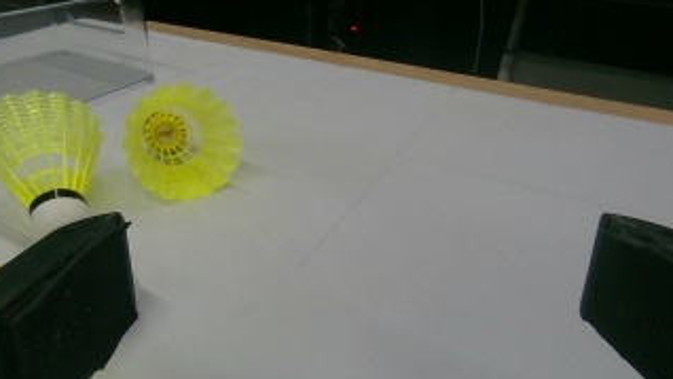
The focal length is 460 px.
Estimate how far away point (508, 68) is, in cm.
150.5
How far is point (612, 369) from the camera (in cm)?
17.5
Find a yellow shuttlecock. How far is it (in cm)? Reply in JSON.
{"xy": [183, 138], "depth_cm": 26.6}
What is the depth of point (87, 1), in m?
0.34
